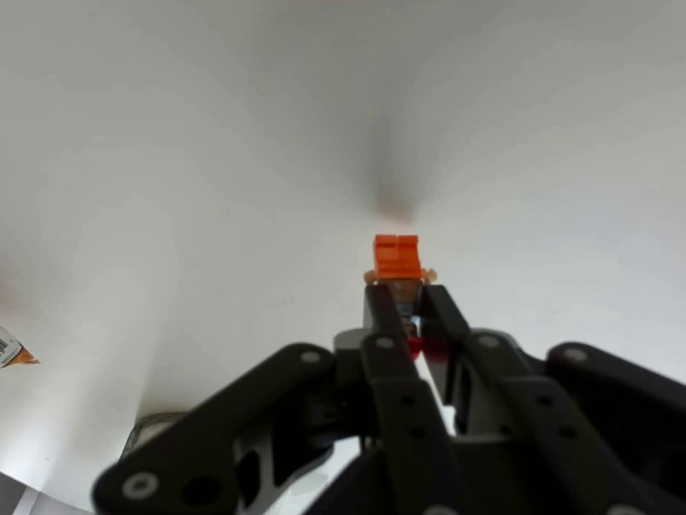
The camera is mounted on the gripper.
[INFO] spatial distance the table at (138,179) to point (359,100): 3.6 in.
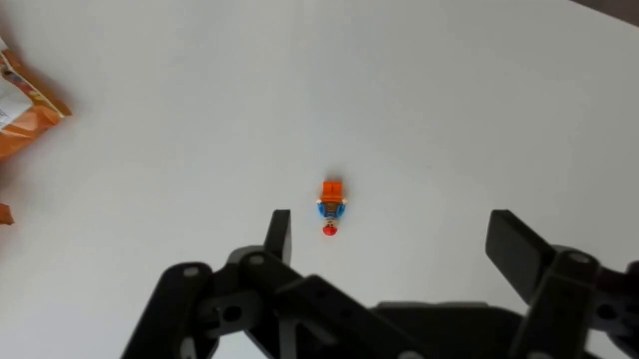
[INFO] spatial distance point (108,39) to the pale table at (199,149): 4.9 in.
